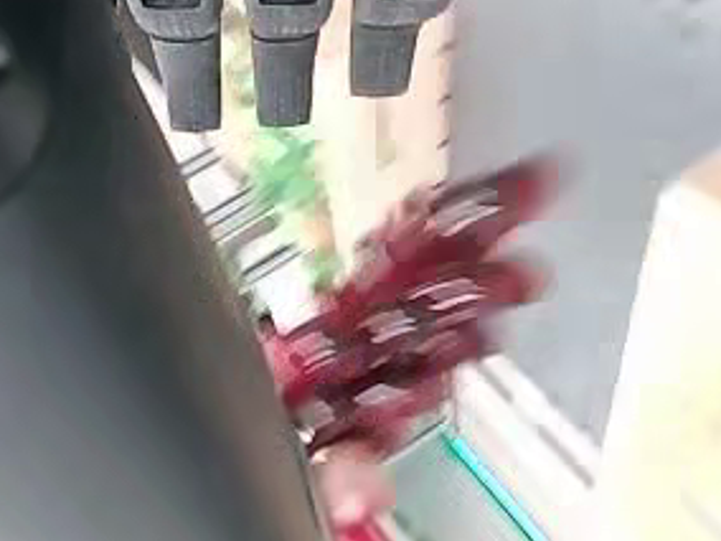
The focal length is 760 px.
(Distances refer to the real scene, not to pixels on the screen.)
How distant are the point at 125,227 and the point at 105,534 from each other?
2.7cm

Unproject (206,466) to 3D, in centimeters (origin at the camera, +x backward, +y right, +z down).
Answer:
(-6.9, -1.4, 1.7)

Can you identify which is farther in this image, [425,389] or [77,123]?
[425,389]

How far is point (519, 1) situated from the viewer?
582 millimetres

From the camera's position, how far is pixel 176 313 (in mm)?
64

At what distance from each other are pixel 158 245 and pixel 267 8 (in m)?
0.095

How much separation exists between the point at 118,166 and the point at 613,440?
0.564 metres

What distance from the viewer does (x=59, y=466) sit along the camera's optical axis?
0.060 metres

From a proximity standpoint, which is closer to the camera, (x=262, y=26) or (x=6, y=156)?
(x=6, y=156)

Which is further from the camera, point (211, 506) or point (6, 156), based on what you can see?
point (211, 506)

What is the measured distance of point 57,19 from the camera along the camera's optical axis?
5.2 cm

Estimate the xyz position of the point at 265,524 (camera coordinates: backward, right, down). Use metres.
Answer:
(-0.077, -0.010, 0.025)

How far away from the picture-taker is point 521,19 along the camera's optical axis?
589mm

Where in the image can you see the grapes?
(407, 308)

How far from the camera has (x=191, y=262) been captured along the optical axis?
66 mm

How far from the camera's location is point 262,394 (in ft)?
0.254

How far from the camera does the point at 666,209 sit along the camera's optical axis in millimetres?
398
